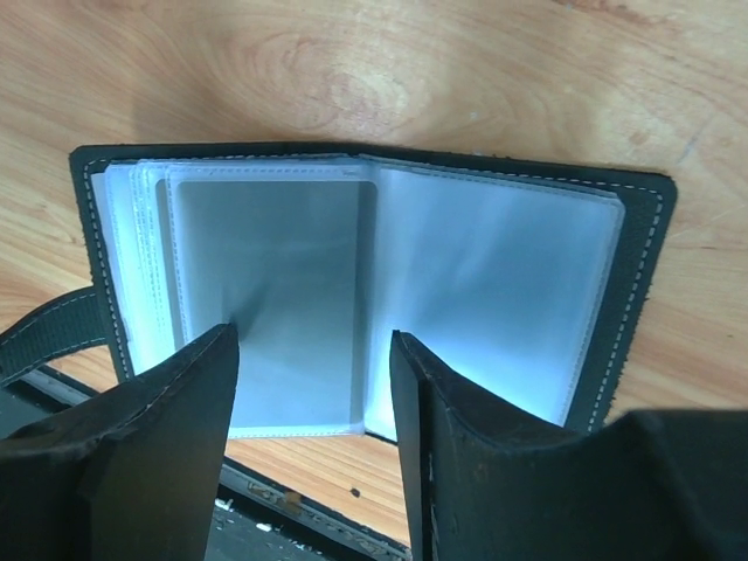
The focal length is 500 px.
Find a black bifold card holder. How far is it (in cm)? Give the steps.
Pixel: (324, 244)
Endpoints: (93, 285), (644, 297)
Span in pixels = √((644 - 93)² + (297 - 285)²) = 551 px
Real span ≈ 15.0 cm
Distance = focal length · real span / span in pixels = 500 · 15.0 / 551 = 13.6 cm
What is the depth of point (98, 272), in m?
0.144
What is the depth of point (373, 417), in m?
0.170
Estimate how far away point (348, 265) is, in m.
0.143
